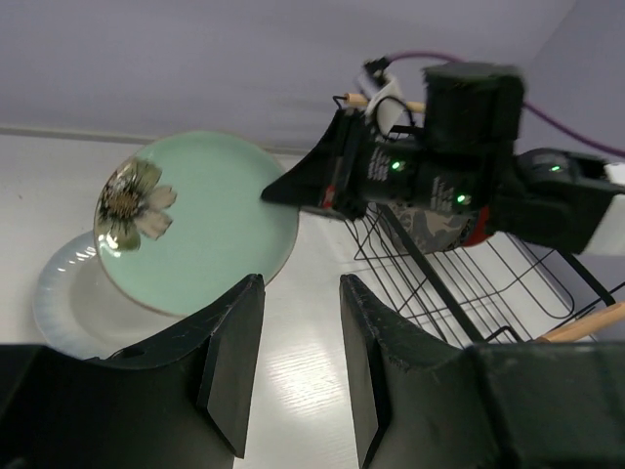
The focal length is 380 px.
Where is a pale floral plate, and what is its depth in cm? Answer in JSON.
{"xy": [183, 224], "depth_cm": 37.3}
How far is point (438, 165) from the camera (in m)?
0.309
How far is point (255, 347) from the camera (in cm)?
13.2
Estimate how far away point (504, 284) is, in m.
0.742
